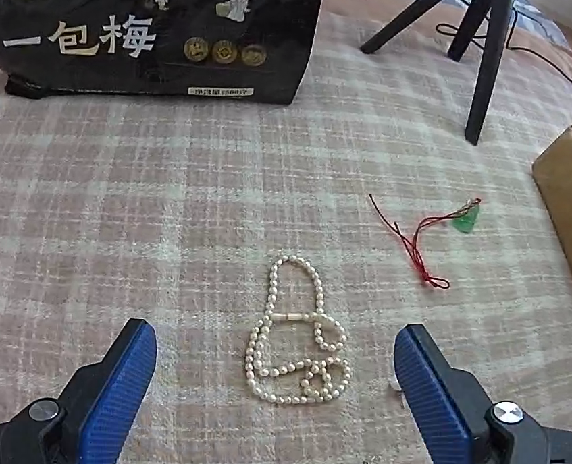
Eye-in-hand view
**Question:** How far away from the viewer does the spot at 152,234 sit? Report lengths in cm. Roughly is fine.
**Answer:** Somewhere near 23 cm.

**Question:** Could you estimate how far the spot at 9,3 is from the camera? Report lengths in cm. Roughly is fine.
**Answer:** 20 cm or so.

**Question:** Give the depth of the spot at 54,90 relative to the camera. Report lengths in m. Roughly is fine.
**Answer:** Somewhere near 0.27 m.

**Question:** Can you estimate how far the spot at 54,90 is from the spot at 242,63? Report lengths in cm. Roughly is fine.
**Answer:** That's roughly 15 cm.

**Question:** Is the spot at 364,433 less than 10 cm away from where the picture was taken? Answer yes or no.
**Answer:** no

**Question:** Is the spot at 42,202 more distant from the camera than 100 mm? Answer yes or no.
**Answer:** yes

